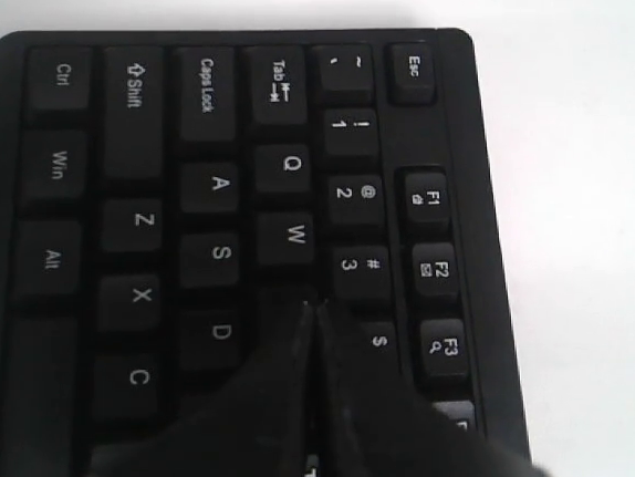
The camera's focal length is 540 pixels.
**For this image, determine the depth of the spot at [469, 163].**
around 150 millimeters

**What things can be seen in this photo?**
A computer keyboard on a pale surface, with the dark gripper in front of it.

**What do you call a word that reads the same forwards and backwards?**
A palindrome

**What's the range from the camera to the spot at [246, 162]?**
around 143 millimeters

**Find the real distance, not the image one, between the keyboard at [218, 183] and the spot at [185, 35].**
around 45 millimeters

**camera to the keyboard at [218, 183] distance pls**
around 139 millimeters

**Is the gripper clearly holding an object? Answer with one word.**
No

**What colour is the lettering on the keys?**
White

